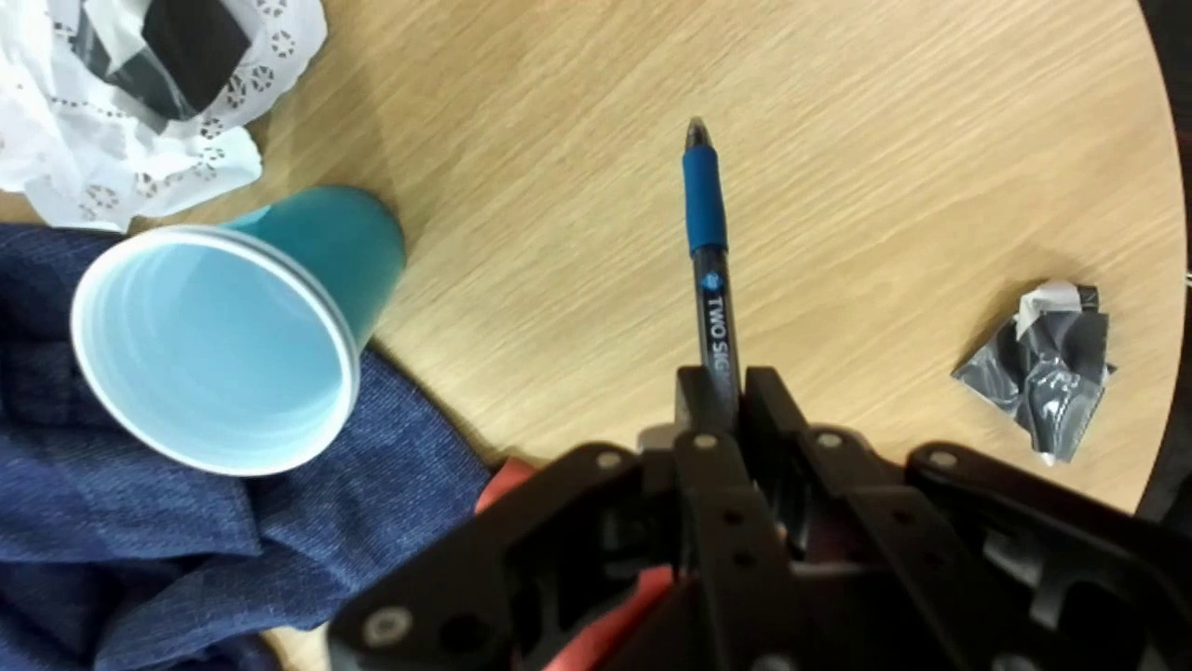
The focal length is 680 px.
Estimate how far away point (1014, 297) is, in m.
0.36
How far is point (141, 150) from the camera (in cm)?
32.1
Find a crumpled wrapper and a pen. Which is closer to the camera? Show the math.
Crumpled wrapper: pixel (1043, 369), depth ≈ 33.4 cm
Pen: pixel (710, 269), depth ≈ 17.2 cm
Depths: 17.2 < 33.4
Answer: pen
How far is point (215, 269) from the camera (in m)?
0.30
